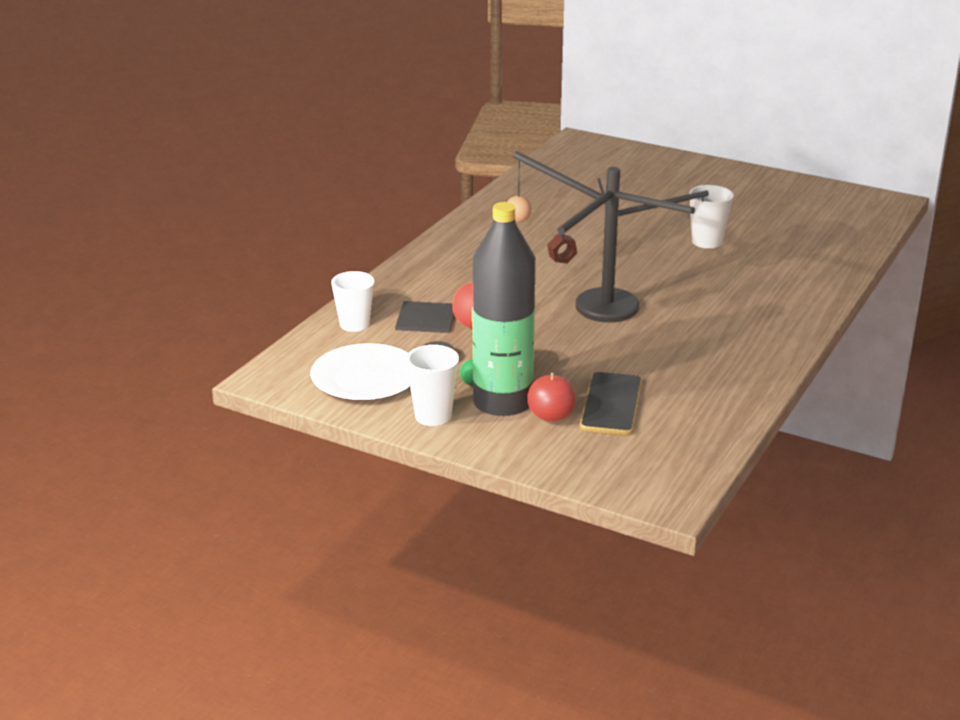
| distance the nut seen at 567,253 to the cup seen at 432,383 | 1.1 ft |
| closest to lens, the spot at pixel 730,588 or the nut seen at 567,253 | The nut seen at 567,253 |
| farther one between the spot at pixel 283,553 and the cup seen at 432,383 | The spot at pixel 283,553 |
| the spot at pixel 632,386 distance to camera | 7.1 ft |
